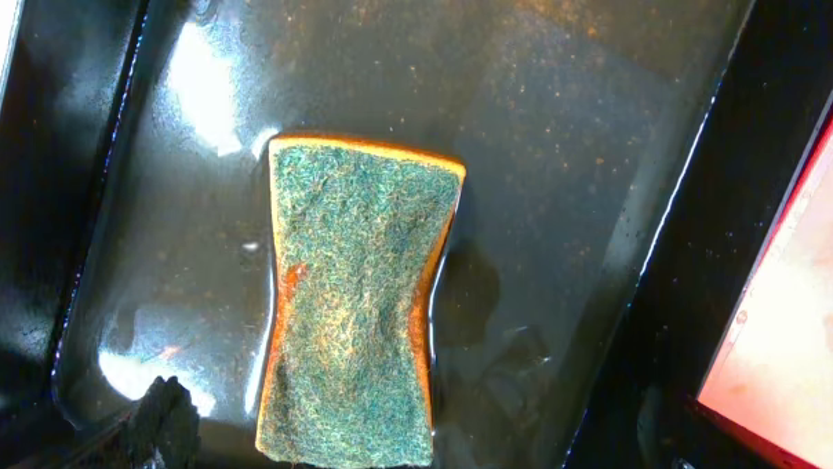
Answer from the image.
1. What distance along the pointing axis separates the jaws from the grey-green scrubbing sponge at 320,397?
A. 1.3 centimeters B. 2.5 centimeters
B.
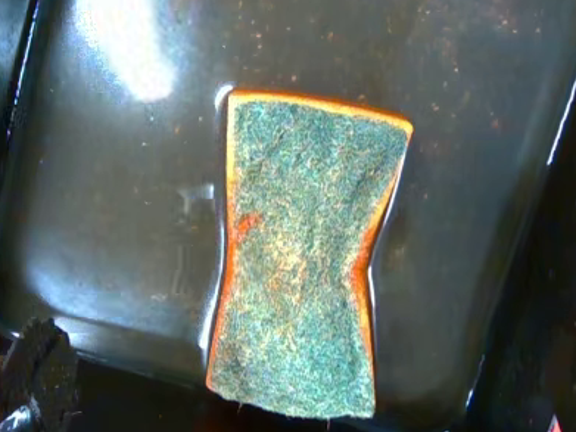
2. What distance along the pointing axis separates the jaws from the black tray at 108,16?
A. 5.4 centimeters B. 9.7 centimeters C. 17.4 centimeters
B.
